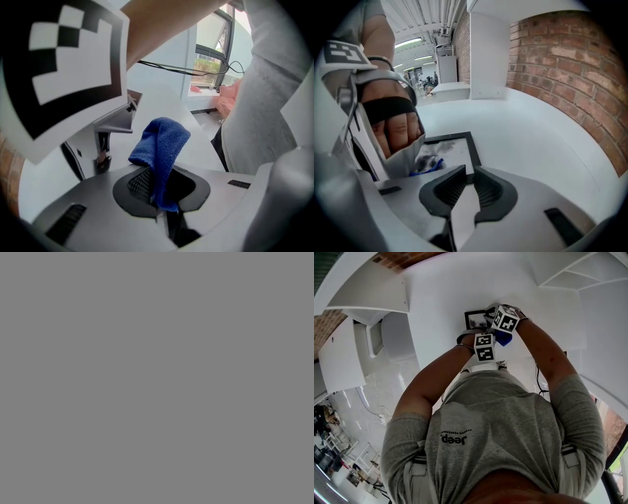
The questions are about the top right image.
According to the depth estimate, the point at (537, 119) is 25.5 cm from the camera.
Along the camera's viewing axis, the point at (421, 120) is 24.9 cm out.
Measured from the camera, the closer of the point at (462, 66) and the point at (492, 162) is the point at (492, 162).
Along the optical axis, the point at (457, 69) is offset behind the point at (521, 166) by 164.3 cm.
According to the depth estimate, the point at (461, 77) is 162.5 cm from the camera.
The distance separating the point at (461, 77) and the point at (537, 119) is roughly 191.4 cm.
